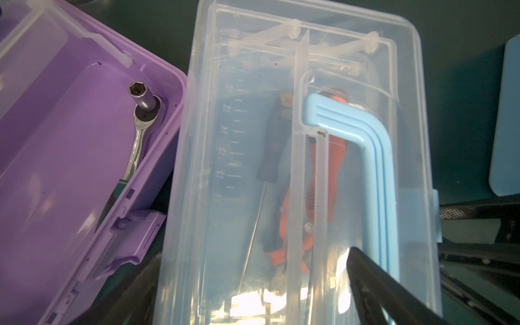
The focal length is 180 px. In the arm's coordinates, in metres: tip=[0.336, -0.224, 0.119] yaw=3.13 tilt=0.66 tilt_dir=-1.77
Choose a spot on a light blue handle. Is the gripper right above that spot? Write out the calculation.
Light blue handle: at (345, 121)
Spot straight below the gripper: (244, 226)
Offset right in the image ≈ 0.045 m
Offset up in the image ≈ 0.068 m
Image right, in the arm's axes = (cos(yaw), sin(yaw)) = (cos(3.13), sin(3.13)) = (-1.000, 0.012)
Image up, in the arm's axes = (-sin(yaw), cos(yaw)) = (-0.012, -1.000)
Move = offset right * image right + offset up * image up = 0.045 * (-1.000, 0.012) + 0.068 * (-0.012, -1.000) = (-0.046, -0.067) m
Goal = tip + move = (0.336, -0.224) + (-0.046, -0.067) = (0.290, -0.291) m
Distance to move = sqrt((-0.046)^2 + (-0.067)^2) = 0.081 m
Lined up (within 0.02 m)? 0.081 >= 0.02, so no
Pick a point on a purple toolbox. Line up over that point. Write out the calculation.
Purple toolbox: at (71, 65)
Spot straight below the gripper: (244, 226)
Offset right in the image ≈ -0.193 m
Offset up in the image ≈ 0.163 m
Image right, in the arm's axes = (cos(yaw), sin(yaw)) = (cos(3.13), sin(3.13)) = (-1.000, 0.012)
Image up, in the arm's axes = (-sin(yaw), cos(yaw)) = (-0.012, -1.000)
Move = offset right * image right + offset up * image up = -0.193 * (-1.000, 0.012) + 0.163 * (-0.012, -1.000) = (0.191, -0.165) m
Goal = tip + move = (0.336, -0.224) + (0.191, -0.165) = (0.527, -0.389) m
Distance to move = sqrt(0.191^2 + (-0.165)^2) = 0.252 m
Lined up before the move (within 0.02 m)? 0.252 >= 0.02, so no
